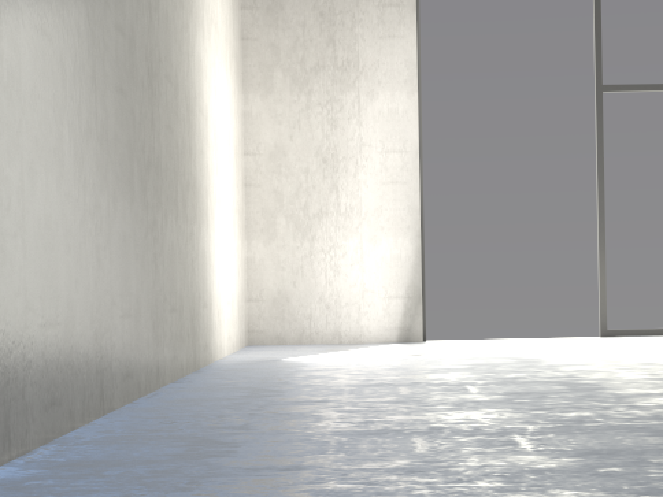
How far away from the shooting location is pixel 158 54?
16.7 ft

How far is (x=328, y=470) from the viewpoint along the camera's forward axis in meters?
2.63

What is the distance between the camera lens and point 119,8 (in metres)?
4.32

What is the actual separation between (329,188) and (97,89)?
4458 mm

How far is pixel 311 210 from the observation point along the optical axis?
328 inches

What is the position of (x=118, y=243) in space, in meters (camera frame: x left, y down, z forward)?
(0.72, -0.02, 4.19)

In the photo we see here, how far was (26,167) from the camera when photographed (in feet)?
10.2

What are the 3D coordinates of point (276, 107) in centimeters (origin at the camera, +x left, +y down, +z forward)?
(38, -96, 837)

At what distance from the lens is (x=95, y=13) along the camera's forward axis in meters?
3.93

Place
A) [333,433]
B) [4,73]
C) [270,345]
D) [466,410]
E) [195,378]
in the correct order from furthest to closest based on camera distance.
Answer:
[270,345] → [195,378] → [466,410] → [333,433] → [4,73]

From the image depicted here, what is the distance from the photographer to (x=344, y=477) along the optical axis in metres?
2.52

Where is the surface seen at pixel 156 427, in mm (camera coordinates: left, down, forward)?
(503, 519, 3523)

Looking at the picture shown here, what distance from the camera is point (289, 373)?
5615mm

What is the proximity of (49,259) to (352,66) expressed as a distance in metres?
5.28

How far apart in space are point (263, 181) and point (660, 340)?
2866 mm

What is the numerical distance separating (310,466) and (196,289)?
3.37 meters

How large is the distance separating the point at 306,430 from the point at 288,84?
5.27 m

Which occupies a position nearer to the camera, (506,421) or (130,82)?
(506,421)

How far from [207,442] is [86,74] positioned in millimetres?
1294

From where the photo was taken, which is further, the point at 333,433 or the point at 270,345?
the point at 270,345

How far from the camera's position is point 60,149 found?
3.45 metres

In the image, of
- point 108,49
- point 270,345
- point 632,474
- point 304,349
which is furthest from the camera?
point 270,345

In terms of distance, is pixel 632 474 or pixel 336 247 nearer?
pixel 632 474
